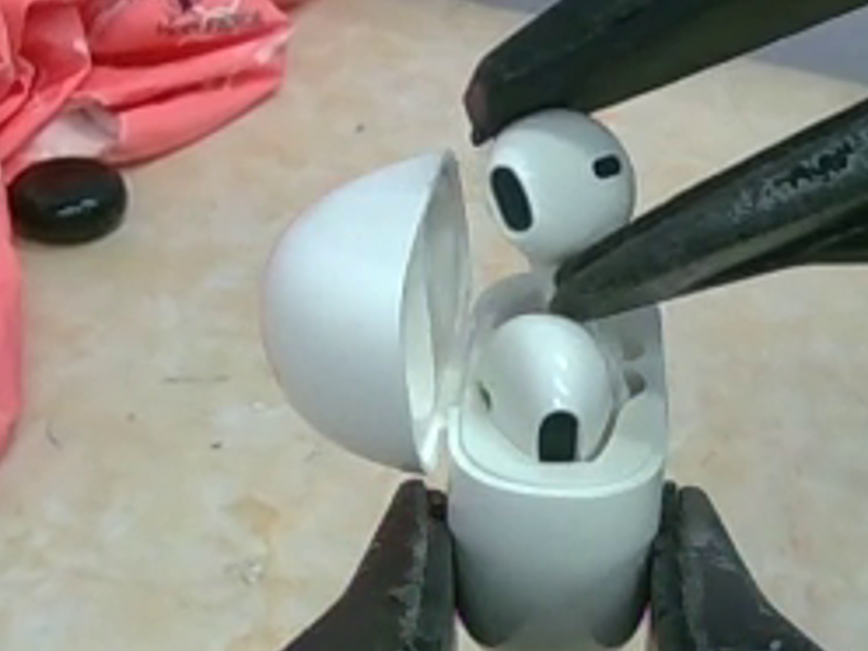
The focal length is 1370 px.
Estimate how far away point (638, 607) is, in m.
0.128
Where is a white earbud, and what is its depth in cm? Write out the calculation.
Location: (558, 169)
Edges: (494, 214), (626, 148)
Apparent size = √((626 - 494)² + (214 - 148)²) = 148 px
True size ≈ 1.4 cm
Depth = focal length × true size / apparent size = 1370 × 1.4 / 148 = 13.0 cm
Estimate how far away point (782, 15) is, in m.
0.134
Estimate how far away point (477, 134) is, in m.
0.133
